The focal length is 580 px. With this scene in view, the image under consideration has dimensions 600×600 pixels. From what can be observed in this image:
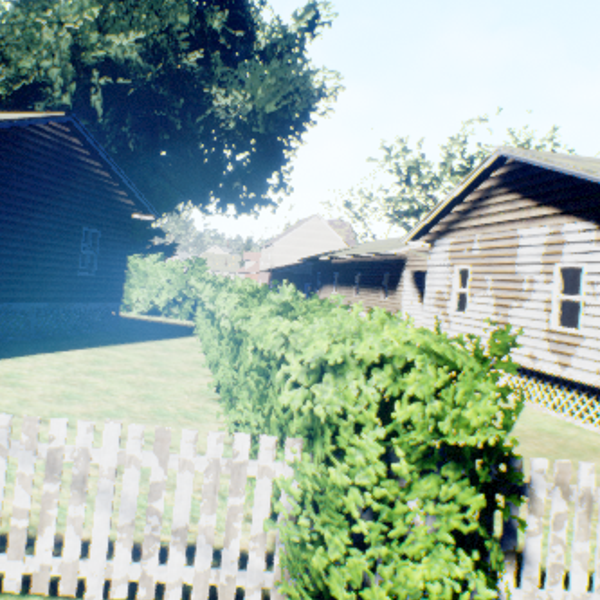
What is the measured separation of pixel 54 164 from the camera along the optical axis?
16.2 meters

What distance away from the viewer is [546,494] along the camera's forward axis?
491cm

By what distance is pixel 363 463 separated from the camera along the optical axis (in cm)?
387

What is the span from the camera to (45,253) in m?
16.3

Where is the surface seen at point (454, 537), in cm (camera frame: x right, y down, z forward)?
(111, 174, 468)

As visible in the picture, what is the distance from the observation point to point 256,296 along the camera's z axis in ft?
25.4

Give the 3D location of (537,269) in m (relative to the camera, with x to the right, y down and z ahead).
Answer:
(5.81, -0.88, 15.39)

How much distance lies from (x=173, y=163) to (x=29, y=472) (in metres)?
37.5

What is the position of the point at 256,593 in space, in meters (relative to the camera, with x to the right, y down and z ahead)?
(-0.35, 2.12, 4.43)

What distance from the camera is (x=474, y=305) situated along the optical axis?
59.8ft

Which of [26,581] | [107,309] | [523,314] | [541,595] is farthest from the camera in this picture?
[107,309]

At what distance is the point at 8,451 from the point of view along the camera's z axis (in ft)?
13.1

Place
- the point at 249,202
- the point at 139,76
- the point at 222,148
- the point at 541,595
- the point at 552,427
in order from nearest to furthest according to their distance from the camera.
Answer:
the point at 541,595, the point at 552,427, the point at 139,76, the point at 222,148, the point at 249,202

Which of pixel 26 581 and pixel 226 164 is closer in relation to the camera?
pixel 26 581

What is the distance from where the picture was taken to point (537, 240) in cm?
1546

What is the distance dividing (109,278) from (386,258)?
1760cm

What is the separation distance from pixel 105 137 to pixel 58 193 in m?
20.4

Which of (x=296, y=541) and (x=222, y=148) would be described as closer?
(x=296, y=541)

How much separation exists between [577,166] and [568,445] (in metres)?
5.97

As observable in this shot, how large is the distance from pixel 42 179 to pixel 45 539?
550 inches

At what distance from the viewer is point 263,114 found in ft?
119

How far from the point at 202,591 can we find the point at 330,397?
1760 millimetres
